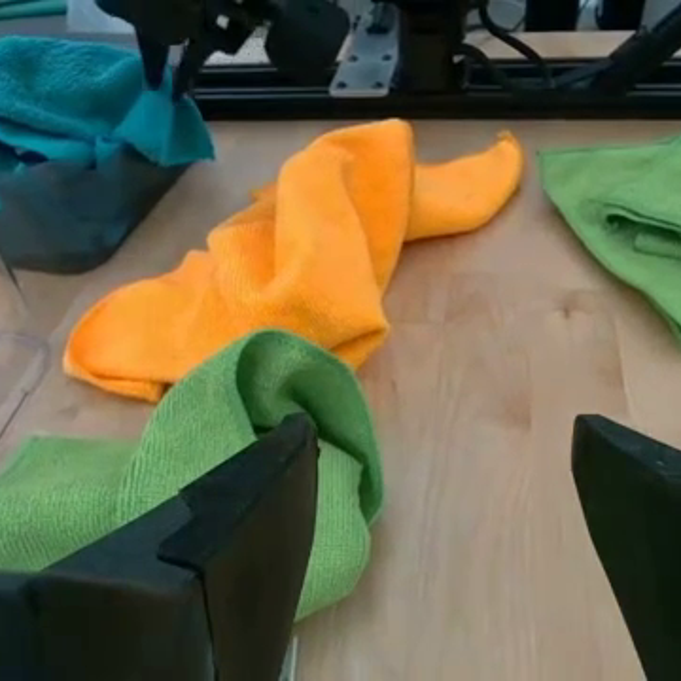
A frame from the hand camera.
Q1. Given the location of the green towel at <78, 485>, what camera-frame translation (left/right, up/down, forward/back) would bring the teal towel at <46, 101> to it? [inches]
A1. right 3.9 / down 8.1 / back 6.0

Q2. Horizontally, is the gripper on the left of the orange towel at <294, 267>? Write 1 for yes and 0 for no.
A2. 0

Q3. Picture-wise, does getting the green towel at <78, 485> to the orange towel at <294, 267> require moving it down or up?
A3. up

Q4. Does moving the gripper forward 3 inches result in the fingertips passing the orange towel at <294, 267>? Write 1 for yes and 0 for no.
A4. 0

